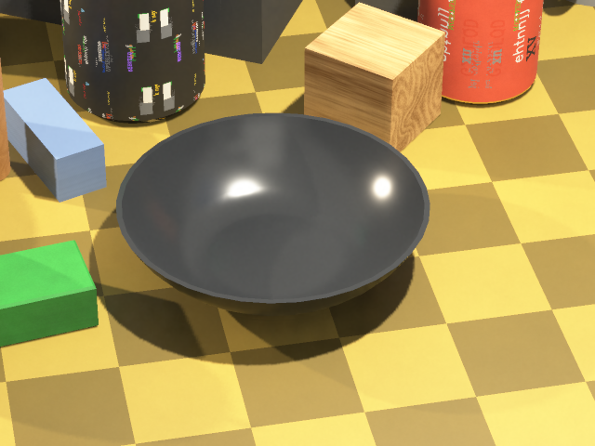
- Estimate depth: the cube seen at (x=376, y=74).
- The depth is 119.5 cm.
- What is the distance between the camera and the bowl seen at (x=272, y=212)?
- Maybe 118.1 cm.
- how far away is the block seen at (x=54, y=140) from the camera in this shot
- Maybe 118.9 cm.
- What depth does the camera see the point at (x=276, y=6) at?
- About 131.0 cm.
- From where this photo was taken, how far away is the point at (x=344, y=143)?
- 118.6 cm, roughly.
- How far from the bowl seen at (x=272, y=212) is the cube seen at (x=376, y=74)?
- Roughly 9.8 cm in a straight line.
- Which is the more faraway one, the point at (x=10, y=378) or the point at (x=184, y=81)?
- The point at (x=184, y=81) is further away.
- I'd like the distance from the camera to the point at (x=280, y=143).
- Close to 119.5 cm.
